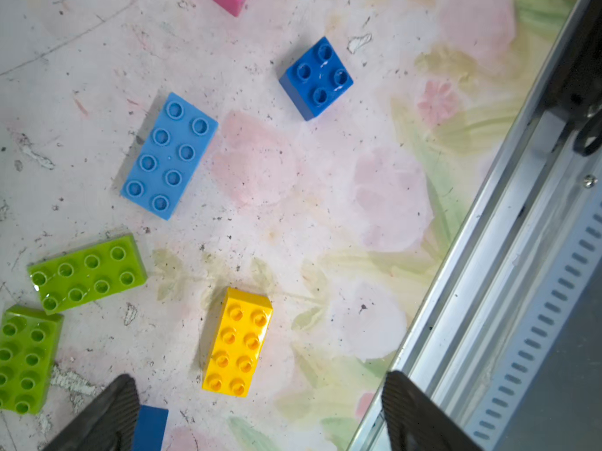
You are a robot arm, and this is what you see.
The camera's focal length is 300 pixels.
Check whether the green building block at column 30, row 333 lies right of the TCP.
a) Yes
b) No

b

What's the camera's distance to the green building block at column 30, row 333?
a) 102 mm
b) 185 mm

b

